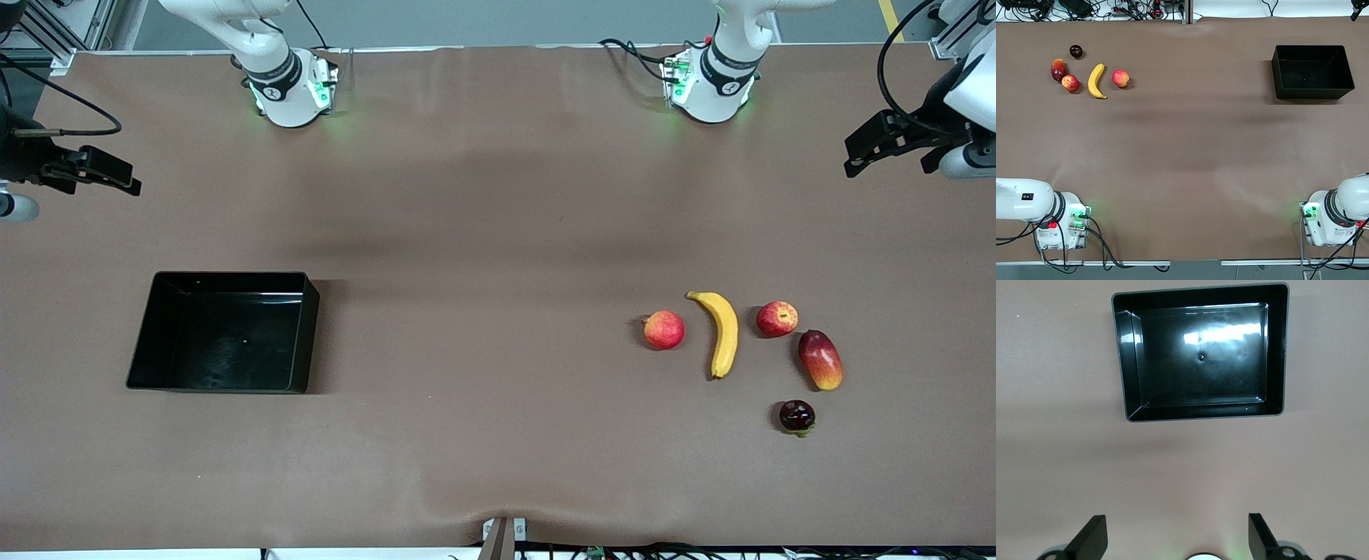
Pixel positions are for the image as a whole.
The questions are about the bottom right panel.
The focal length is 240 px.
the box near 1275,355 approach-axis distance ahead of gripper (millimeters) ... 358
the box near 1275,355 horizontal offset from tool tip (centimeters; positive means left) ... -18.5
